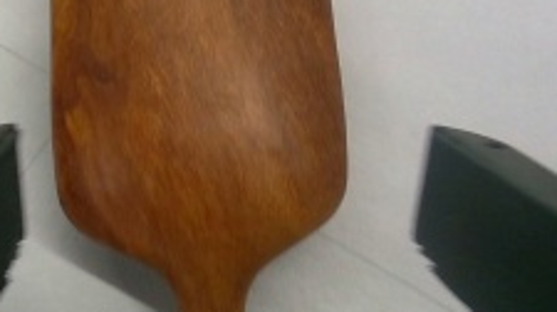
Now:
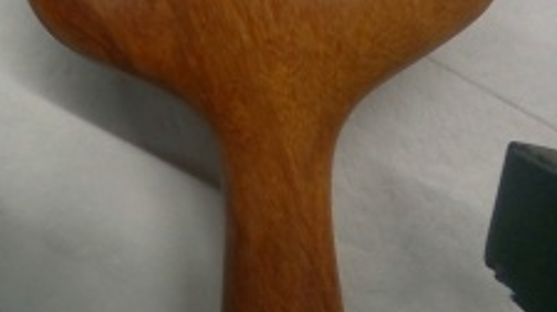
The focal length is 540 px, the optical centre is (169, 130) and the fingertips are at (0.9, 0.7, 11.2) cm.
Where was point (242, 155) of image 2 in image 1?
[190, 306]
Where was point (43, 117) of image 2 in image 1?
[58, 270]
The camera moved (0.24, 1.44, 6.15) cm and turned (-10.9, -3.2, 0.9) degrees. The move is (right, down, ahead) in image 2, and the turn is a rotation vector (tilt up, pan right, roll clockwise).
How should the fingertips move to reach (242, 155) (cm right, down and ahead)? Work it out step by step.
Match in image 1: (190, 306)
Lens distortion: small
Corrected for the turn = (190, 306) rotated by (10.9, 3.2, -0.9) degrees = (221, 198)
Shift in y = 198 - 155 = 43 px
Pixels from centre = 198 - 130 = 68 px
Depth = (focal length * move down - pixels from centre * move ahead) / shift = (540 * 1.44 - 68 * 6.15) / 43 = (777.6 - 418.2) / 43 = 359.4 / 43 = 8.4 cm
Right of the camera = (x - centre x) * depth / focal length = (242 - 169) * 8.4 / 540 = 1.1 cm
Down from the camera = (y - centre y) * depth / focal length = (155 - 130) * 8.4 / 540 = 0.4 cm
From the fingertips = (right, down, depth) - fingertips = (1.1, 0.4, 8.4) - (0.9, 0.7, 11.2) = (0.2, -0.3, -2.8) cm
Would closing now pinch that exact spot? maybe
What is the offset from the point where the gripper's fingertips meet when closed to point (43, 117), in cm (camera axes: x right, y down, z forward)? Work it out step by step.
Match in image 1: (58, 270)
Lens distortion: small
Corrected for the turn = (58, 270) rotated by (10.9, 3.2, -0.9) degrees = (93, 165)
Shift in x = 93 - 43 = 50 px
Pixels from centre = 93 - 169 = -76 px
Depth = (focal length * move right - pixels from centre * move ahead) / shift = (540 * 0.24 - (-76) * 6.15) / 50 = (129.6 - (-467.4)) / 50 = 597 / 50 = 11.9 cm
Right of the camera = (x - centre x) * depth / focal length = (43 - 169) * 11.9 / 540 = -2.8 cm
Down from the camera = (y - centre y) * depth / focal length = (117 - 130) * 11.9 / 540 = -0.3 cm
From the fingertips = (right, down, depth) - fingertips = (-2.8, -0.3, 11.9) - (0.9, 0.7, 11.2) = (-3.7, -1.0, 0.7) cm
Would closing now pinch that exact spot? maybe
